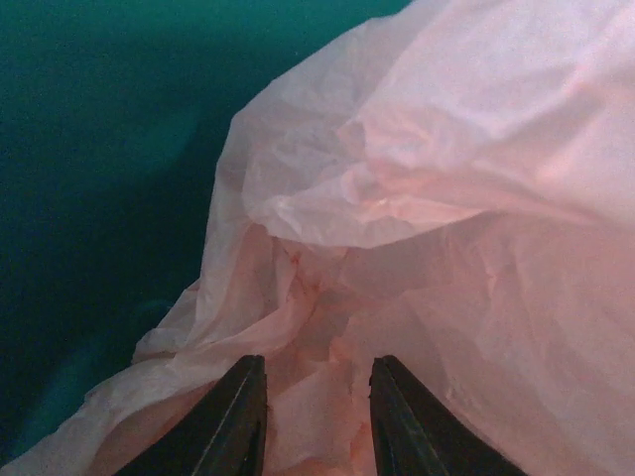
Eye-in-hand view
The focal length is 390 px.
The spot at (409, 456) appears at a camera distance of six centimetres.
The camera depth at the spot at (439, 427) is six centimetres.
The z-distance from the camera to the spot at (426, 451) is five centimetres.
The direct distance between the spot at (426, 451) and the spot at (388, 366) works out to three centimetres.
Measured from the camera, the spot at (388, 366) is eight centimetres away.
